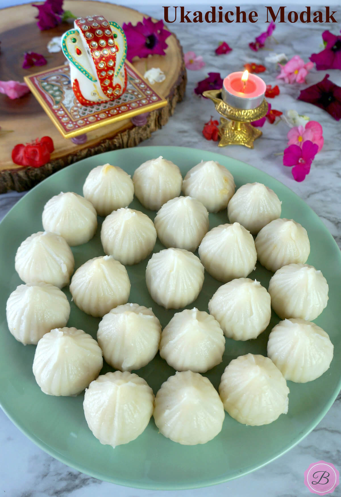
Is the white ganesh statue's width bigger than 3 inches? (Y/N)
N

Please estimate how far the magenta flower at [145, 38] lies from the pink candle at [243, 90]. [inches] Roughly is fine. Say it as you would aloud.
Five inches

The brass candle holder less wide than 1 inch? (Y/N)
N

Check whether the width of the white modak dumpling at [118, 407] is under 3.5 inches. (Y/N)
Y

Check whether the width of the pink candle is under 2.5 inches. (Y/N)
Y

